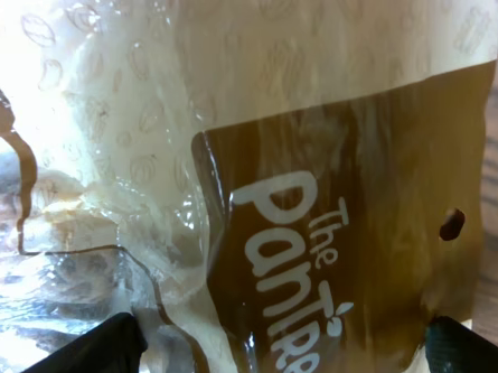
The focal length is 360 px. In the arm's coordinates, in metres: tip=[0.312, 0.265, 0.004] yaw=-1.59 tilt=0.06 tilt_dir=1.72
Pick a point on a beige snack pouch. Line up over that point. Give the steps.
Beige snack pouch: at (207, 155)
Where the gripper would land: (286, 333)
Offset right in the picture ~ -0.018 m
Offset up in the picture ~ 0.047 m
Picture right, in the arm's axes = (cos(yaw), sin(yaw)) = (cos(-1.59), sin(-1.59)) = (-0.019, -1.000)
Picture up, in the arm's axes = (-sin(yaw), cos(yaw)) = (1.000, -0.019)
Move = offset right * picture right + offset up * picture up = -0.018 * (-0.019, -1.000) + 0.047 * (1.000, -0.019) = (0.047, 0.017) m
Goal = tip + move = (0.312, 0.265) + (0.047, 0.017) = (0.359, 0.282) m
Length of the move = sqrt(0.047**2 + 0.017**2) = 0.050 m
Lined up to begin with (within 0.02 m)? 0.050 >= 0.02, so no
